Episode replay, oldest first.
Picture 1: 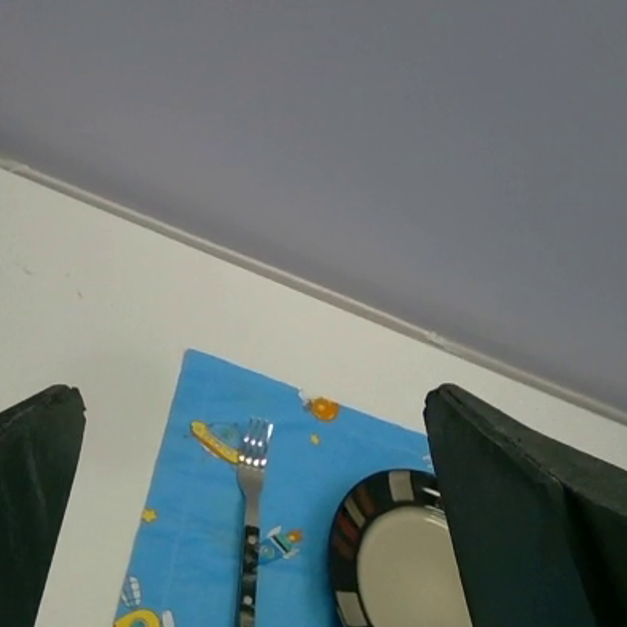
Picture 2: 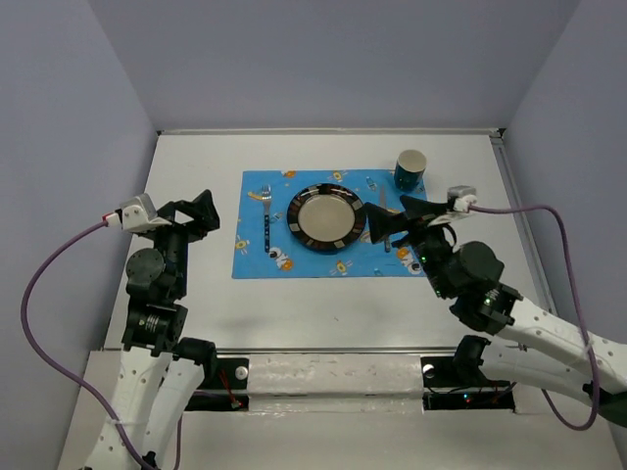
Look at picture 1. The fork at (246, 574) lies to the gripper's left.
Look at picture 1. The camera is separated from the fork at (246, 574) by 453 millimetres.
